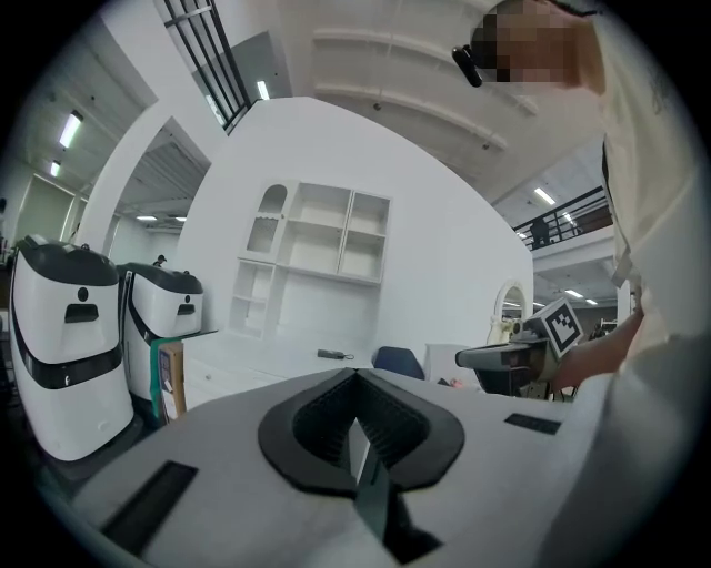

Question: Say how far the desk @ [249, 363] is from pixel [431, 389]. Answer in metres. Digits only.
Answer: 0.82

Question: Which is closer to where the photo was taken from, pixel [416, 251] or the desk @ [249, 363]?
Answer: desk @ [249, 363]

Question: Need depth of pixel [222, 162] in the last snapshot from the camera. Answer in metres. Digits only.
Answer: 1.34

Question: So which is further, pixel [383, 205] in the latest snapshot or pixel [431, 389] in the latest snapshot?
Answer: pixel [383, 205] in the latest snapshot

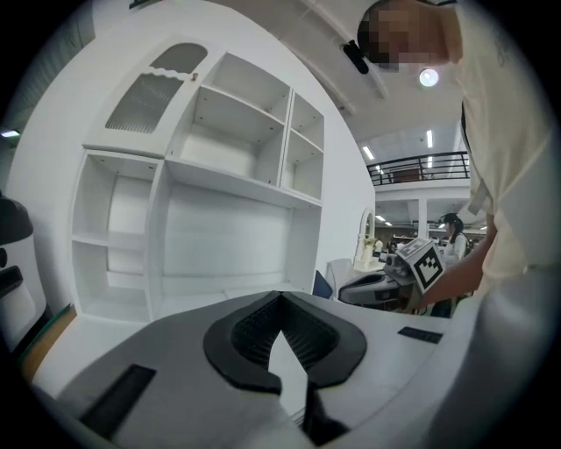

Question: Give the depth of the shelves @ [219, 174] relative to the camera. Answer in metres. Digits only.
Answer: 0.40

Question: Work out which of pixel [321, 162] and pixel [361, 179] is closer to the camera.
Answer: pixel [321, 162]

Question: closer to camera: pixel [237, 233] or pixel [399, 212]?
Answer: pixel [237, 233]

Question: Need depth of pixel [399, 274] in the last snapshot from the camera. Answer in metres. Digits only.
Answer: 0.18

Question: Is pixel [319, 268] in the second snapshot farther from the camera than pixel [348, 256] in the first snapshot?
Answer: No.

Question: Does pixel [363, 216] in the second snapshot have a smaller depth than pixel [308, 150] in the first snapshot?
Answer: No.

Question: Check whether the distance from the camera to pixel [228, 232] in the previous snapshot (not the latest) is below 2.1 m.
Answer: Yes.

